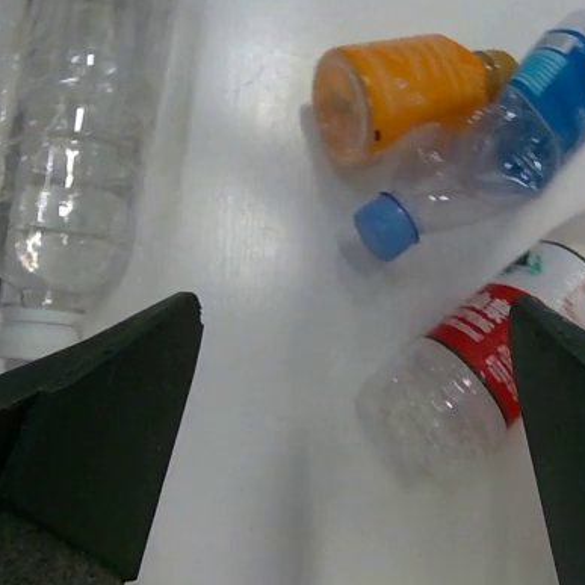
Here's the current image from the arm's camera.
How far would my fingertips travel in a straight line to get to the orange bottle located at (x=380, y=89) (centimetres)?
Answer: approx 16.4 cm
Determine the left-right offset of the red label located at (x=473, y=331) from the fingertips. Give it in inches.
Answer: 2.1 in to the right, roughly.
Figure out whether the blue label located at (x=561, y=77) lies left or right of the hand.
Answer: Hmm, right.
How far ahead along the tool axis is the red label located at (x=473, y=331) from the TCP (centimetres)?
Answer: 6.9 cm or so.
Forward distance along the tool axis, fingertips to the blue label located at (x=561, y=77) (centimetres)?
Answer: 19.1 cm ahead.
